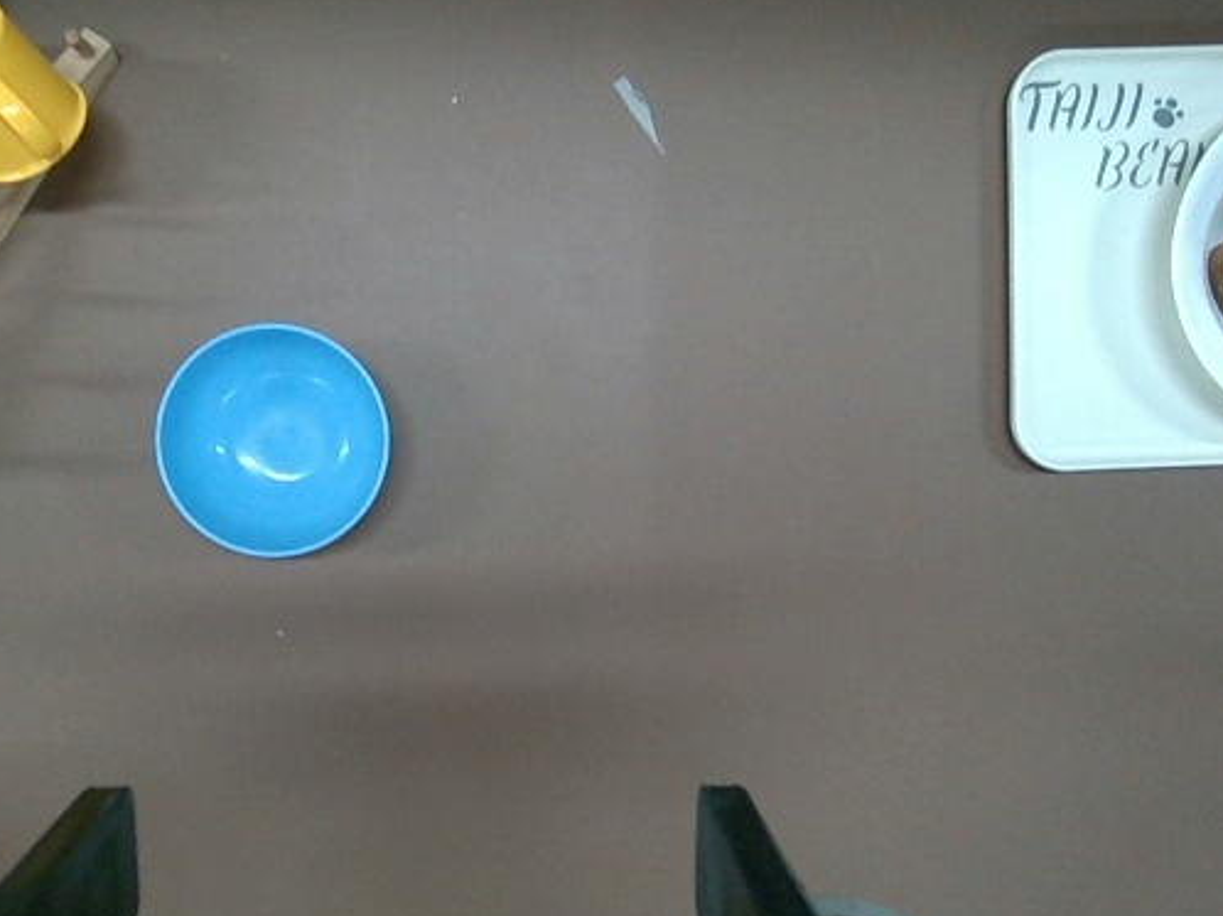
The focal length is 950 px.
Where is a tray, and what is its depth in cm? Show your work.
Pixel: (1123, 266)
Endpoints: (1132, 50), (1132, 467)
Apparent size = 467 - 50 = 417 px
True size: about 26.6 cm
Distance = focal length * true size / apparent size = 950 * 26.6 / 417 = 60.6 cm
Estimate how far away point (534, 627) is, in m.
0.605
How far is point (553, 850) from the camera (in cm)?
61.0
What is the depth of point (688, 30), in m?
0.593
